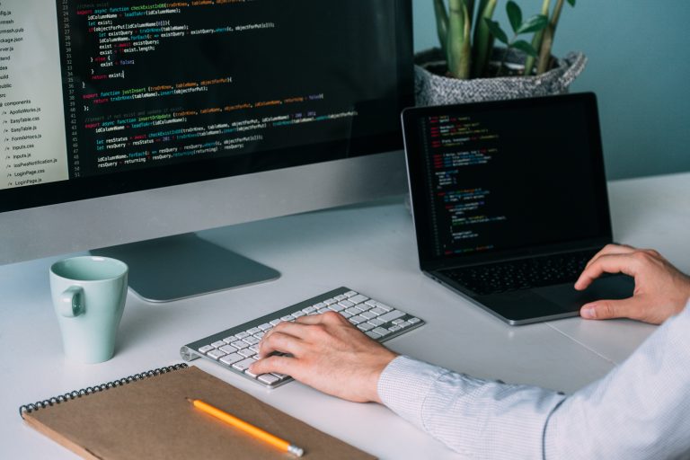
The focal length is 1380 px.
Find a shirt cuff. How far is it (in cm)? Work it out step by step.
Position in the image: (407, 386)
Edges: (401, 416), (414, 359)
Size in the image = sqrt((414 - 401)^2 + (416 - 359)^2) = 58 px
True size: about 5.3 cm
Depth = focal length * true size / size in the image = 1380 * 5.3 / 58 = 126.1 cm
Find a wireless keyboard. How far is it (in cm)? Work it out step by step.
Position in the image: (252, 332)
Edges: (183, 358), (419, 318)
Size in the image = sqrt((419 - 183)^2 + (358 - 318)^2) = 239 px
True size: about 24.5 cm
Depth = focal length * true size / size in the image = 1380 * 24.5 / 239 = 141.5 cm
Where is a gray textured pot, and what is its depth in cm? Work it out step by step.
Position in the image: (491, 86)
Edges: (414, 84), (583, 68)
Size in the image = sqrt((583 - 414)^2 + (84 - 68)^2) = 170 px
True size: about 20.7 cm
Depth = focal length * true size / size in the image = 1380 * 20.7 / 170 = 168.0 cm
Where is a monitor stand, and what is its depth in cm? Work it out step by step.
Position in the image: (185, 268)
Edges: (90, 252), (278, 273)
Size in the image = sqrt((278 - 90)^2 + (273 - 252)^2) = 189 px
True size: about 21.7 cm
Depth = focal length * true size / size in the image = 1380 * 21.7 / 189 = 158.4 cm
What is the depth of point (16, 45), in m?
1.377
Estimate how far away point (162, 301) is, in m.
1.484
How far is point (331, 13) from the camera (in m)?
1.559
